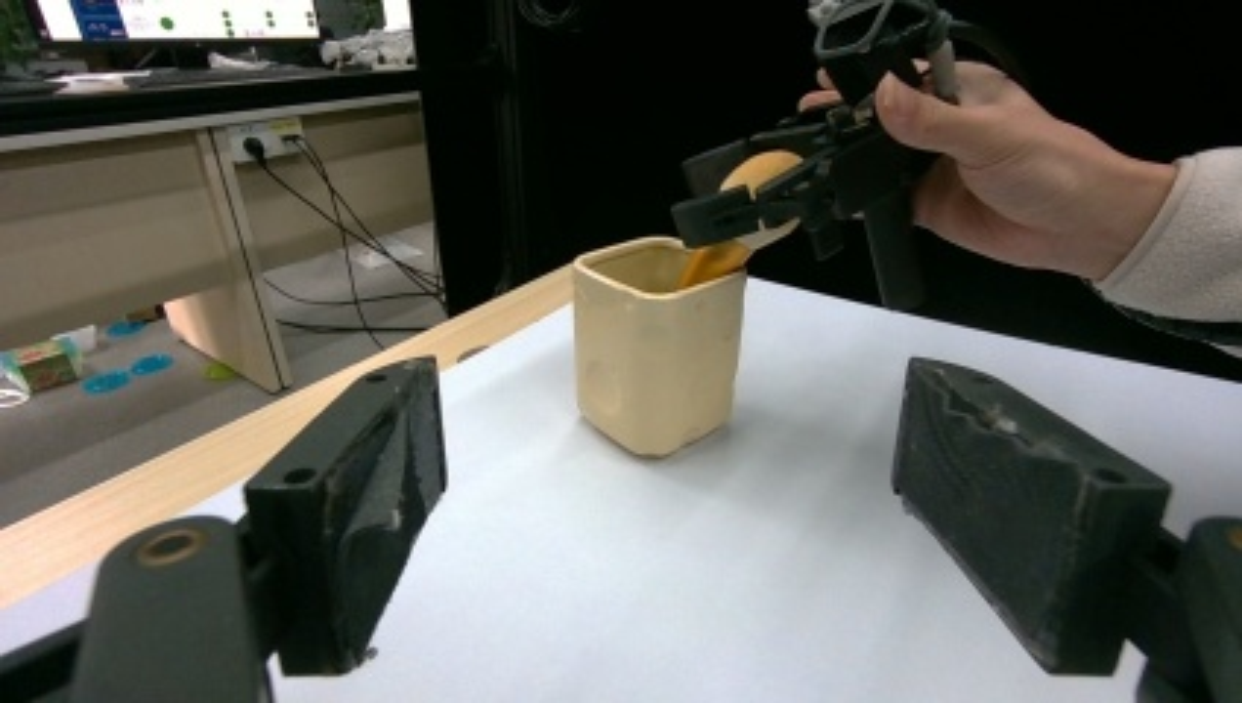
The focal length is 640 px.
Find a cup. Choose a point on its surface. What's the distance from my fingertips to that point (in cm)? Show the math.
Where the fingertips would meet: at (674, 393), depth ≈ 11.4 cm
Cup: at (657, 332), depth ≈ 33.6 cm
Forward = object depth - fingertip depth = 33.6 - 11.4 = 22.2 cm
Right of the fingertips ≈ 1.0 cm
Down from the fingertips ≈ -1.8 cm
Straight-line distance = √(forward² + right² + down²) = √(22.2² + 1.0² + (-1.8)²) = 22.3 cm
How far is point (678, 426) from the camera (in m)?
0.37
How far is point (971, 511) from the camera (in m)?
0.08
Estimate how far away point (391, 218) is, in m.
1.76
